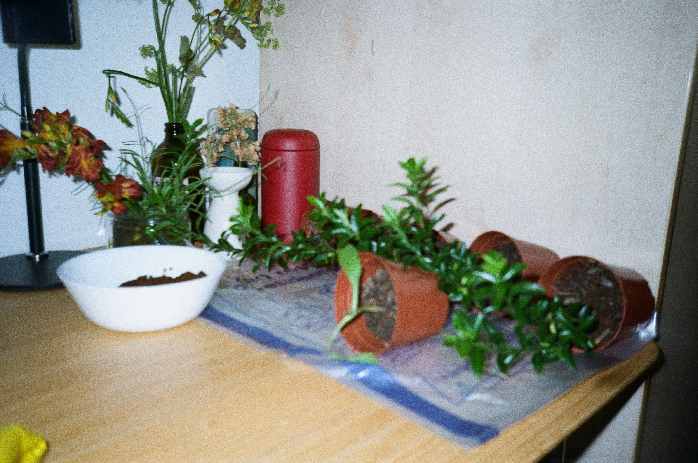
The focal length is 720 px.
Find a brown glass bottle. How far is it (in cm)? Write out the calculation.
Pixel: (172, 157)
Opposite edges: (165, 124), (202, 232)
Span in the image = sqrt((202 - 165)^2 + (232 - 124)^2) = 114 px
Real span: about 16.2 cm
Depth = focal length * real span / span in the image = 720 * 16.2 / 114 = 102.3 cm
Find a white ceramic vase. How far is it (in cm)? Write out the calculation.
Pixel: (224, 198)
Opposite edges: (216, 242), (229, 167)
Span in the image = sqrt((229 - 216)^2 + (242 - 167)^2) = 76 px
Real span: about 10.6 cm
Depth = focal length * real span / span in the image = 720 * 10.6 / 76 = 100.4 cm
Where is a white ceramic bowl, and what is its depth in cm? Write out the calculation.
Pixel: (141, 299)
Opposite edges: (65, 287), (218, 283)
Span in the image = sqrt((218 - 65)^2 + (287 - 283)^2) = 153 px
Real span: about 16.4 cm
Depth = focal length * real span / span in the image = 720 * 16.4 / 153 = 77.2 cm
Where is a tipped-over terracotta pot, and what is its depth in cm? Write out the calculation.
Pixel: (408, 299)
Opposite edges: (334, 308), (447, 301)
Span in the image = sqrt((447 - 334)^2 + (308 - 301)^2) = 113 px
Real span: about 11.6 cm
Depth = focal length * real span / span in the image = 720 * 11.6 / 113 = 73.9 cm
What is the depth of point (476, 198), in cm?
94.9
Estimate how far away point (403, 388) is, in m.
0.69
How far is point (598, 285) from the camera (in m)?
0.79
